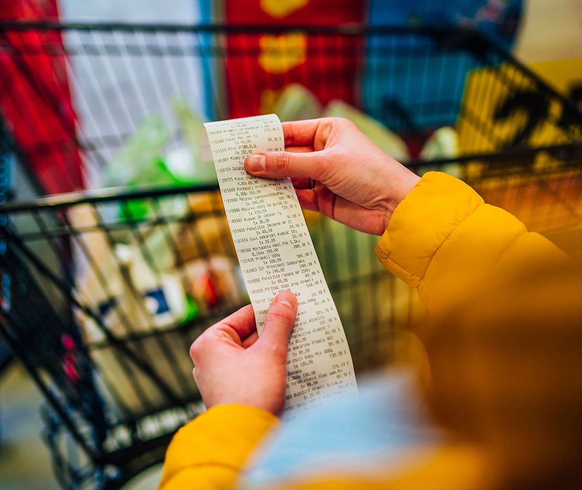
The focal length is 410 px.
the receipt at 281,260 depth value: 14 inches
